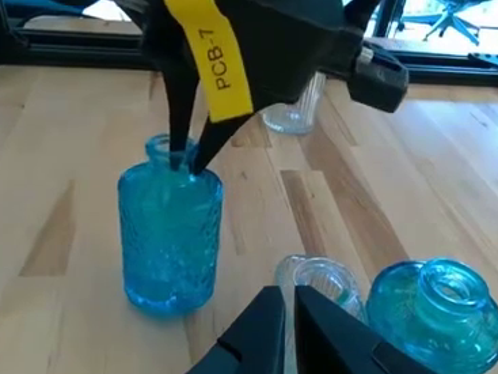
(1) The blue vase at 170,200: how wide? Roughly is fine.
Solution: approx. 6 centimeters
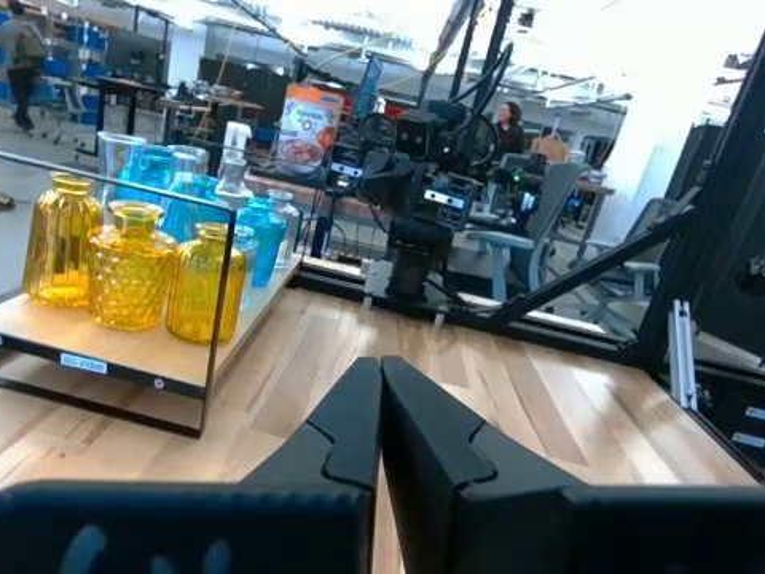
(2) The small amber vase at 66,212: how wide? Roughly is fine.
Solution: approx. 5 centimeters
